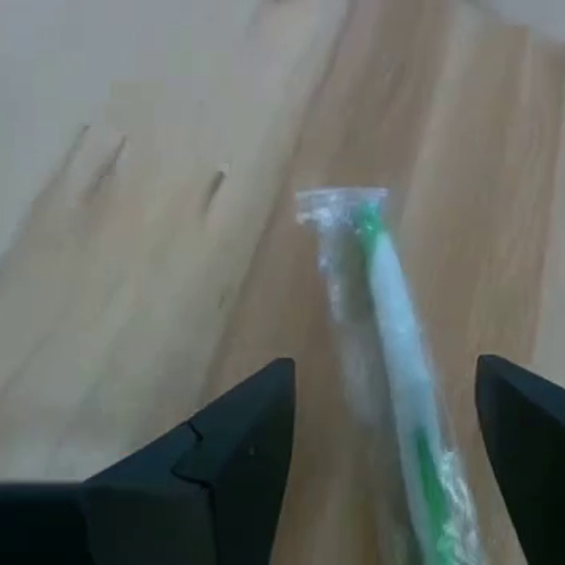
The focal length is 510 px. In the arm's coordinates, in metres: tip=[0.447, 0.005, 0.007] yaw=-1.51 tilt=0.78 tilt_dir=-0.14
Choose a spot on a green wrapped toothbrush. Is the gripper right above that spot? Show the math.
Green wrapped toothbrush: pixel (399, 339)
Going straight down, the gripper lands at: (376, 390)
Error right in the image ≈ 0.006 m
Error up in the image ≈ 0.012 m
Image right, in the arm's axes = (cos(yaw), sin(yaw)) = (cos(-1.51), sin(-1.51)) = (0.061, -0.998)
Image up, in the arm's axes = (-sin(yaw), cos(yaw)) = (0.998, 0.061)
Move = error right × image right + error up × image up = 0.006 × (0.061, -0.998) + 0.012 × (0.998, 0.061) = (0.012, -0.005) m
Target = tip + move = (0.447, 0.005) + (0.012, -0.005) = (0.459, 0.000) m
Length of the move = √(0.012² + (-0.005)²) = 0.013 m
Lined up (within 0.02 m)? 0.013 < 0.02, so yes
